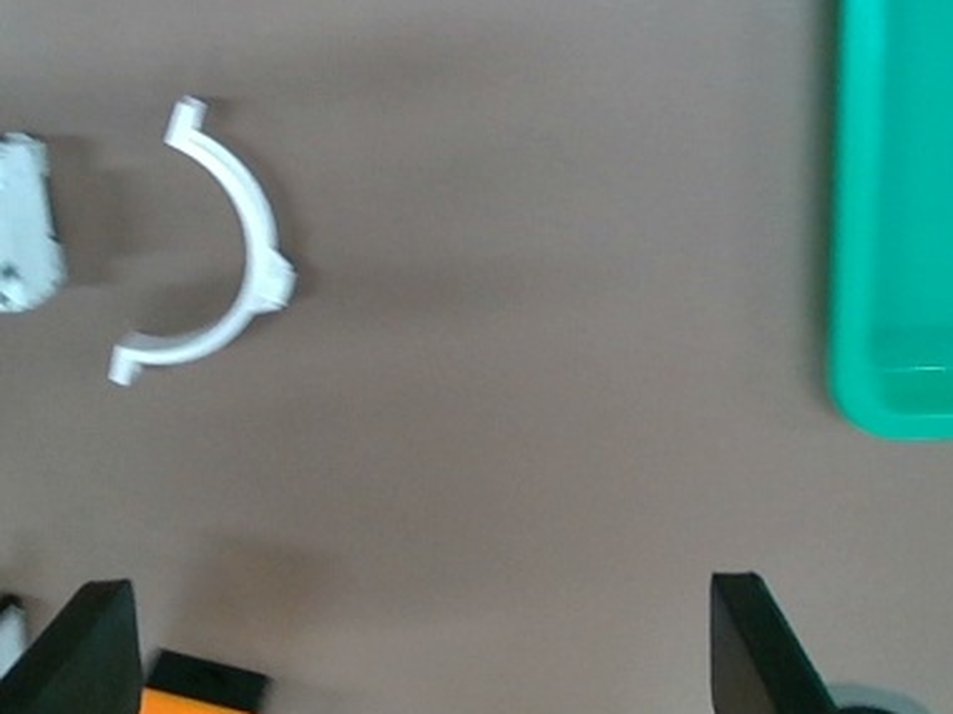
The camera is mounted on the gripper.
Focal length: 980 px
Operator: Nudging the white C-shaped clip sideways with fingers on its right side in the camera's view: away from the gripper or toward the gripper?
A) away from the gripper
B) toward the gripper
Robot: A
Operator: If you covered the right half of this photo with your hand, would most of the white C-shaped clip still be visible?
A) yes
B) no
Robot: A
